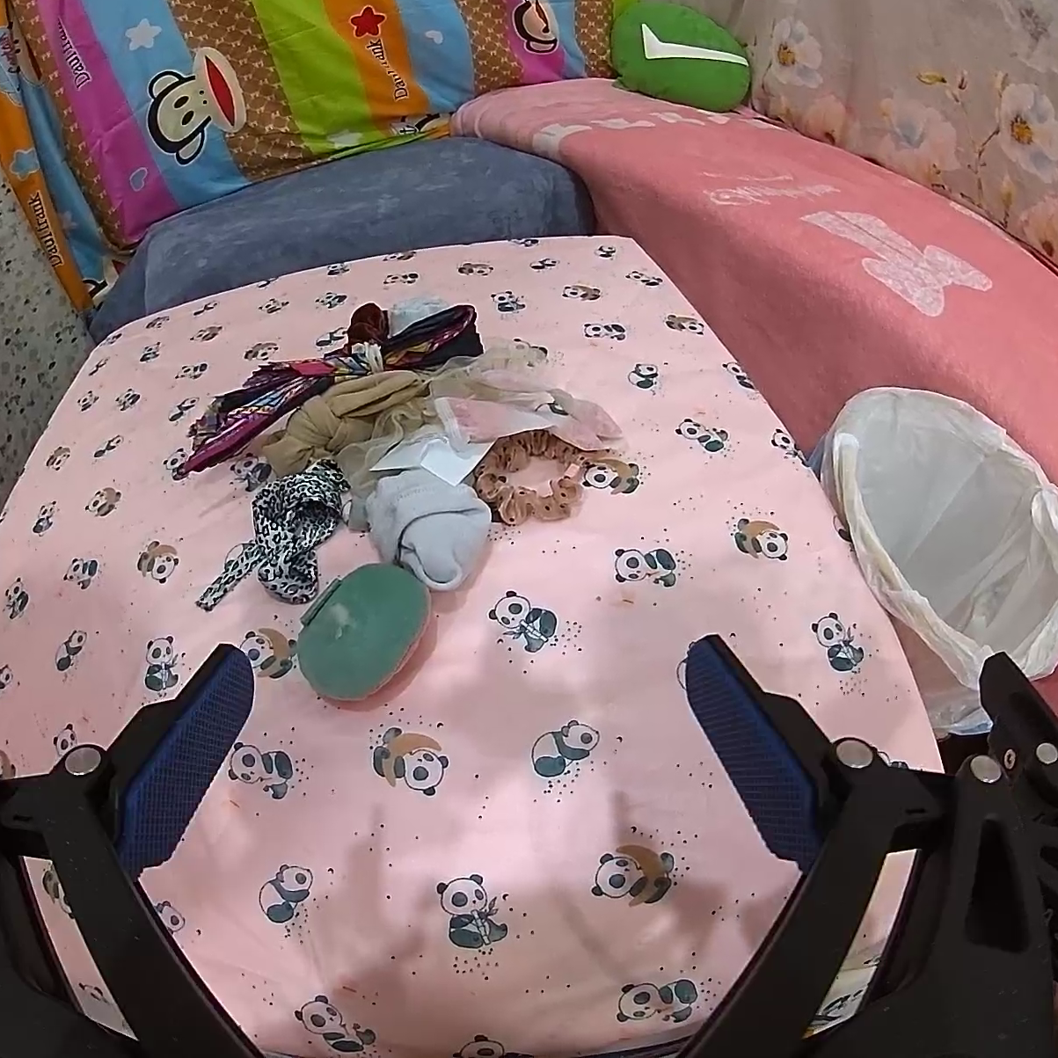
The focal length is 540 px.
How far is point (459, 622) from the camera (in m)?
0.279
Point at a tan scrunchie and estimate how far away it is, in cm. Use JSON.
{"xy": [535, 482], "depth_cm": 33.7}
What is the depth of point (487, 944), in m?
0.170
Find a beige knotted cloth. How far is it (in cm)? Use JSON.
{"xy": [339, 420], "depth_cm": 33.2}
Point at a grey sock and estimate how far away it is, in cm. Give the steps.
Position in the image: (432, 530)
Edges: (370, 491), (483, 557)
Size in pixels = √((483 - 370)² + (557 - 491)²) = 131 px
Real size ≈ 7.1 cm
Depth = focal length × real size / size in pixels = 540 × 7.1 / 131 = 29.3 cm
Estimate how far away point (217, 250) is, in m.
0.672
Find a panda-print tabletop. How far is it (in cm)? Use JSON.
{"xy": [639, 618], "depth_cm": 26.9}
